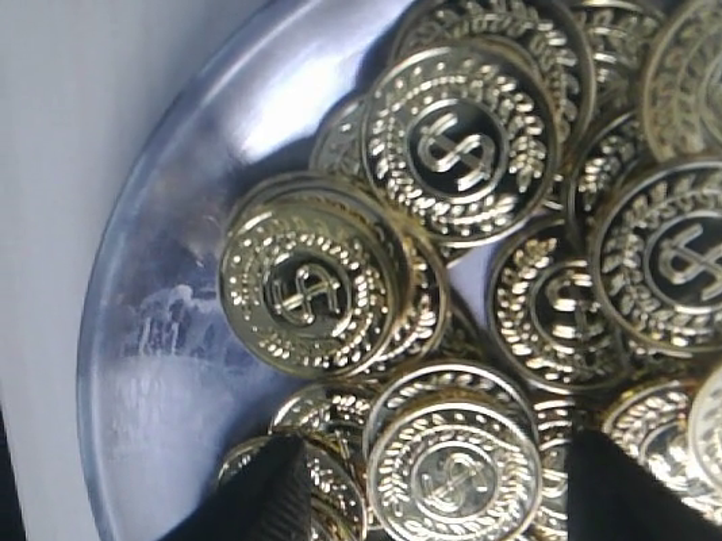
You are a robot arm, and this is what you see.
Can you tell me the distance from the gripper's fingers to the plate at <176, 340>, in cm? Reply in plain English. Around 6.0 centimeters, I'd say.
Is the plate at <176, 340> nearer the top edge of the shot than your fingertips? Yes.
